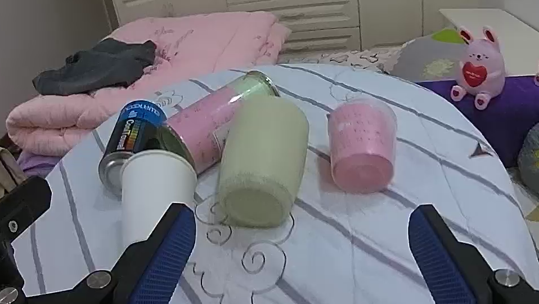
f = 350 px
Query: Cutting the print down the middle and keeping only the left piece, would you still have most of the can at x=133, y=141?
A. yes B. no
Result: A
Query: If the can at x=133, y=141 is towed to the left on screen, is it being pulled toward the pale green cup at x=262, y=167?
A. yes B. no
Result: B
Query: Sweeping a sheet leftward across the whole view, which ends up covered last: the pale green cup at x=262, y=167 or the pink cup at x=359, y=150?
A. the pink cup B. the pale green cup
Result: B
